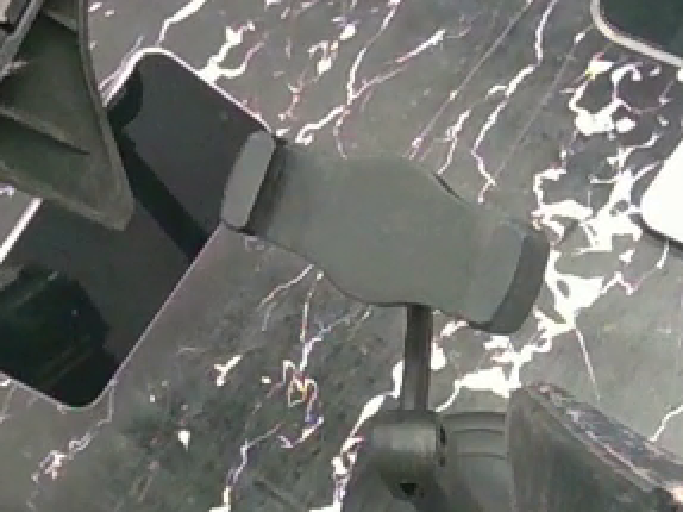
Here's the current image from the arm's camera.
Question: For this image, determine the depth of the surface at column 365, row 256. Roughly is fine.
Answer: 25 centimetres

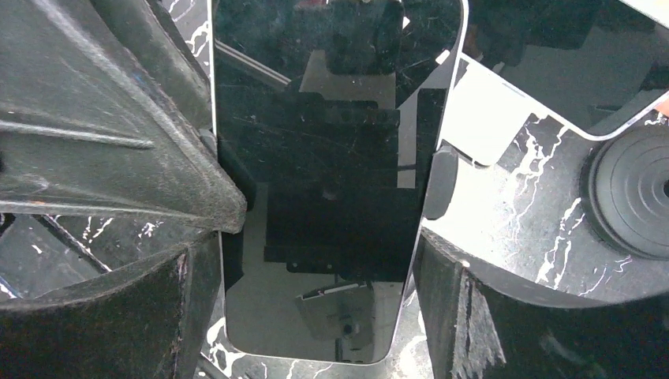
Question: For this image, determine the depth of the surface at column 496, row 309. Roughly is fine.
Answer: 7 centimetres

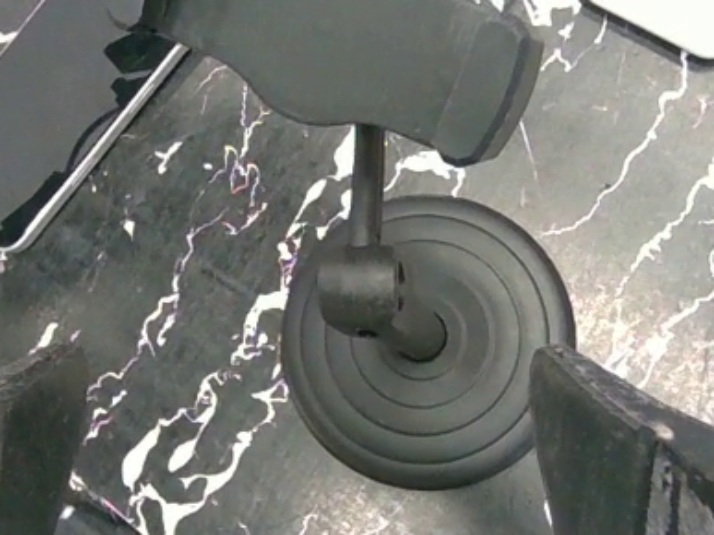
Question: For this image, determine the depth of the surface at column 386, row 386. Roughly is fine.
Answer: 30 centimetres

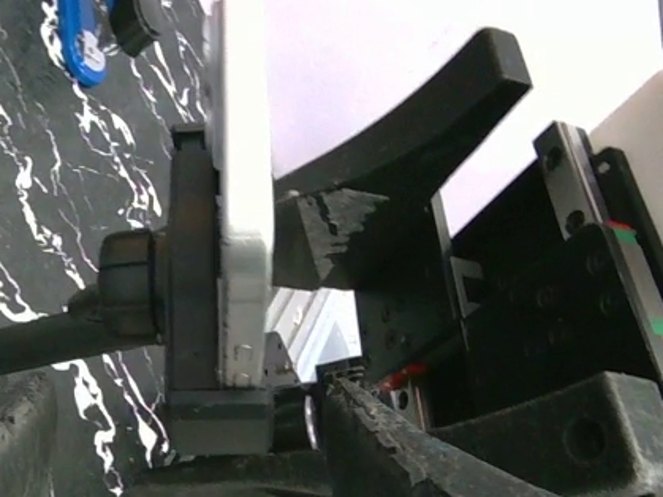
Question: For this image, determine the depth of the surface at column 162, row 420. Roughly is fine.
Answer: 43 centimetres

